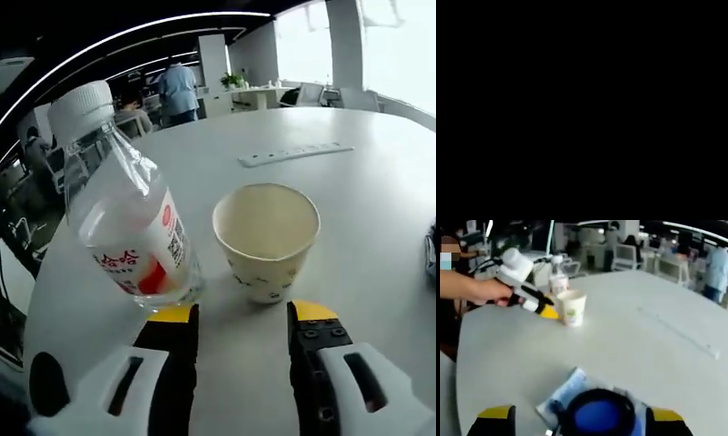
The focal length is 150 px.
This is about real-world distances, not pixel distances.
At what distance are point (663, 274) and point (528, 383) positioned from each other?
2514 mm

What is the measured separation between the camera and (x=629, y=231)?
3.445 meters

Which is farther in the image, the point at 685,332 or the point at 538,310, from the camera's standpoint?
the point at 685,332

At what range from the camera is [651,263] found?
9.997 feet

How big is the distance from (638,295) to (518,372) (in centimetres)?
54.1

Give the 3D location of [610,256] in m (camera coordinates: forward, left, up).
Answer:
(3.196, -0.623, 1.659)

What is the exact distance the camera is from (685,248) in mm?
1679

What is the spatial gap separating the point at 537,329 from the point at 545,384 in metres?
0.184

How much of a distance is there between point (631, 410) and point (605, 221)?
4.931m

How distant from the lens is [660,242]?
2.667 m

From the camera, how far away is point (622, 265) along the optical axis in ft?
8.550

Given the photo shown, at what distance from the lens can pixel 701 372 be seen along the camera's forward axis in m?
0.257

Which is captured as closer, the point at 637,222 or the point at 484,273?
the point at 484,273

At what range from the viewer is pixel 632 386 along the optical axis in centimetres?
24.6

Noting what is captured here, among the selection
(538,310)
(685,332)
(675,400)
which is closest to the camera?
(675,400)

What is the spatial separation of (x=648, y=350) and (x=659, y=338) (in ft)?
0.201

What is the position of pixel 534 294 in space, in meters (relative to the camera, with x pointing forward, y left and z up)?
(0.387, 0.132, 0.094)

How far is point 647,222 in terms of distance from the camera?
113.61 inches

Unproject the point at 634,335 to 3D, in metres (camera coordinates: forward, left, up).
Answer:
(0.368, -0.129, -0.018)

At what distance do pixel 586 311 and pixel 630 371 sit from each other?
0.253m

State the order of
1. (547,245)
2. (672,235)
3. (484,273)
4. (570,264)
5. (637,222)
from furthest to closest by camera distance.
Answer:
(637,222)
(672,235)
(570,264)
(484,273)
(547,245)

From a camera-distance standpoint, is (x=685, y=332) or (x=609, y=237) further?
(x=609, y=237)

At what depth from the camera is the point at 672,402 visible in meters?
0.208
